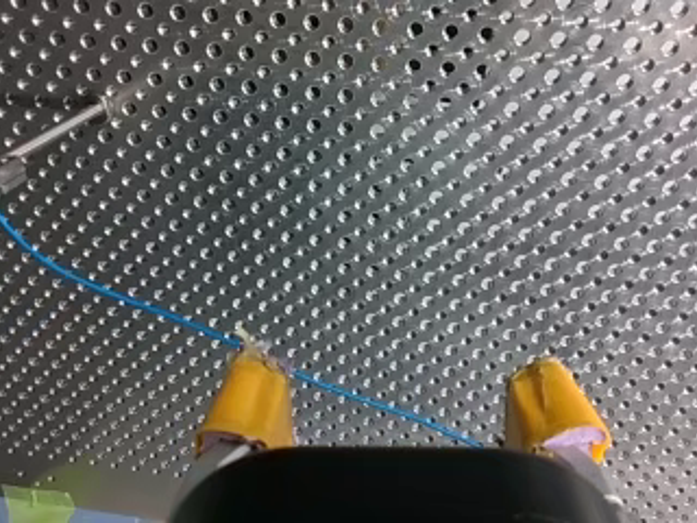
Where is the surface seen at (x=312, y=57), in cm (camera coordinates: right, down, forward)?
(-2.1, -12.0, 39.3)

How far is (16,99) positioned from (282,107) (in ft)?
0.578

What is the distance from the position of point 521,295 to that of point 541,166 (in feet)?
0.294

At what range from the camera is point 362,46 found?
15.07 inches

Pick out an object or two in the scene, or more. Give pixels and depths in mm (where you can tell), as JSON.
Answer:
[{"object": "thin blue cable", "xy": [90, 286]}, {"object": "slim post", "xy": [68, 125], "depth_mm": 395}]

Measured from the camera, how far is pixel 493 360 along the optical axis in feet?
1.508

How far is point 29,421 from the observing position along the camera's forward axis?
0.580 meters

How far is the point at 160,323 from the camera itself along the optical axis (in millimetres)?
503

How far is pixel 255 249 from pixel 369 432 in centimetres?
17.3

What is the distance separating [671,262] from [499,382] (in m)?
0.144

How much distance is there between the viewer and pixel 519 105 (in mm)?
377

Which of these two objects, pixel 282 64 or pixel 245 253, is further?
pixel 245 253

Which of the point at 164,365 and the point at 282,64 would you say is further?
the point at 164,365

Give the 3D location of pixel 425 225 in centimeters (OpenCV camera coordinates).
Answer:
(5.0, -2.3, 42.4)

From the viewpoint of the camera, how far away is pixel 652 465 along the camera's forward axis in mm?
474

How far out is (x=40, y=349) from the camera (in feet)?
1.768

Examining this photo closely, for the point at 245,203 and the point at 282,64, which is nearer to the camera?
the point at 282,64

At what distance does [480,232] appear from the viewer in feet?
1.372
